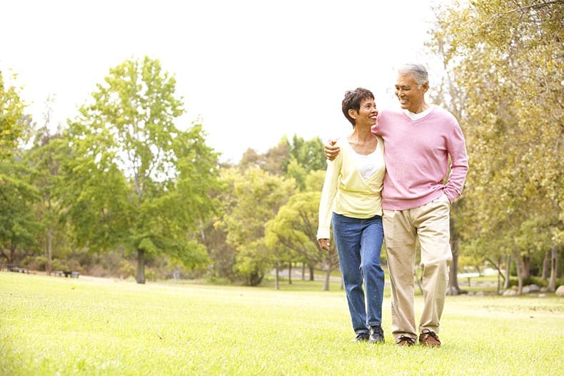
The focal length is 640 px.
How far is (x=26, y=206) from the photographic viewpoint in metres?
41.7

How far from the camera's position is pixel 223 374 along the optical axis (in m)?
3.48

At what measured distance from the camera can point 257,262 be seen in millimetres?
47531

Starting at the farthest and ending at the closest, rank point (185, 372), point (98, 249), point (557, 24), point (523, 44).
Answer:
point (98, 249) > point (523, 44) > point (557, 24) > point (185, 372)

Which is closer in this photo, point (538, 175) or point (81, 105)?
point (538, 175)

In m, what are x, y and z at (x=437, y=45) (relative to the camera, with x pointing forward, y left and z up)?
(29.30, -7.09, 6.52)

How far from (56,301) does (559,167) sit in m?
13.0

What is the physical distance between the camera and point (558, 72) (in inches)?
529

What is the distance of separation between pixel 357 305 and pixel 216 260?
48.1 meters

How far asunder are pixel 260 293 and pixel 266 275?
101 ft

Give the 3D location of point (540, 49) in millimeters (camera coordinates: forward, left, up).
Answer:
(12352, -4982, 2666)

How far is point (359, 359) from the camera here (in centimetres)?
457

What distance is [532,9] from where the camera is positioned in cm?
1062

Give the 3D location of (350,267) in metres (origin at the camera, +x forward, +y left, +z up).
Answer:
(6.16, -0.66, -0.77)

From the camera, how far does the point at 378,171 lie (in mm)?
6090

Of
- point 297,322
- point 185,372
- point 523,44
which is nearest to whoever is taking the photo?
point 185,372

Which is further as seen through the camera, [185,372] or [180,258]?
[180,258]

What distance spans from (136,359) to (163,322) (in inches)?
122

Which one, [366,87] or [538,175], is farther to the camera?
[538,175]

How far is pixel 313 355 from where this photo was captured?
4.66 m

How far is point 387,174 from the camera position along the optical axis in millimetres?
6090

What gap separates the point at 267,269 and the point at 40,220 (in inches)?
698

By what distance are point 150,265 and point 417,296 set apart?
26.4 m
